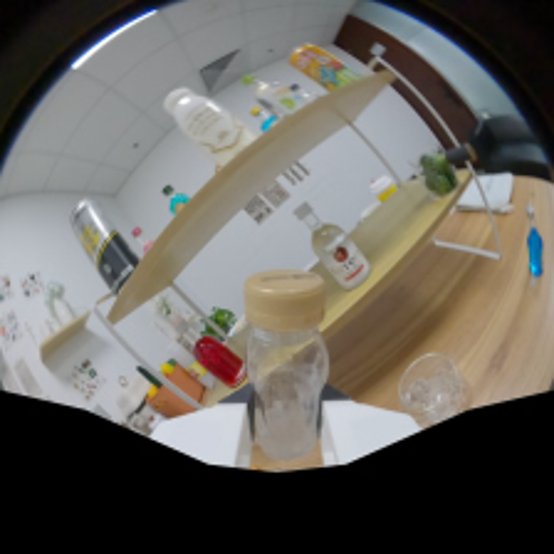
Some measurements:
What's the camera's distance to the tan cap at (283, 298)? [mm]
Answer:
77 mm.
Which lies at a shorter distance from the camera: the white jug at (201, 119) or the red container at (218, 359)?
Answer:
The white jug is nearer.
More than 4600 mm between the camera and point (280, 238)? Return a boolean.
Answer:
False
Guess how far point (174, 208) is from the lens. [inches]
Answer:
Somewhere near 11.4 in.
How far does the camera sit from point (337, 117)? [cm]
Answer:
Looks like 22.5 cm.
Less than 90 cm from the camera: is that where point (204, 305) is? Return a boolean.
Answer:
False
